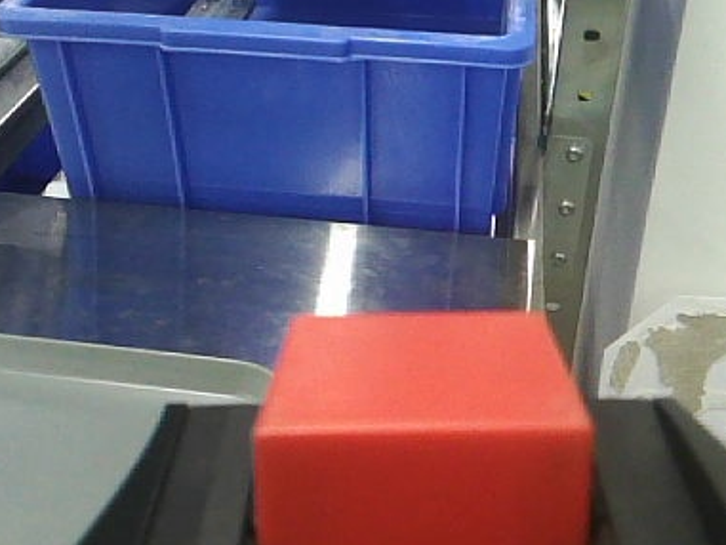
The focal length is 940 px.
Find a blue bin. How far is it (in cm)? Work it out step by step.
Location: (357, 100)
Opposite edges: (1, 6), (534, 50)
Span in the image = sqrt((534 - 1)^2 + (50 - 6)^2) = 535 px
True span: about 34.2 cm
Distance = focal length * true span / span in the image = 940 * 34.2 / 535 = 60.1 cm
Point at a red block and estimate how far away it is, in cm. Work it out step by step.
Location: (425, 441)
Opposite edges: (256, 505), (587, 505)
Span in the image = 587 - 256 = 331 px
True span: about 3.2 cm
Distance = focal length * true span / span in the image = 940 * 3.2 / 331 = 9.1 cm
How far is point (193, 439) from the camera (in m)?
0.106
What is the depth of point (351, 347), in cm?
10.9
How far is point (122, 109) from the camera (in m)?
0.633
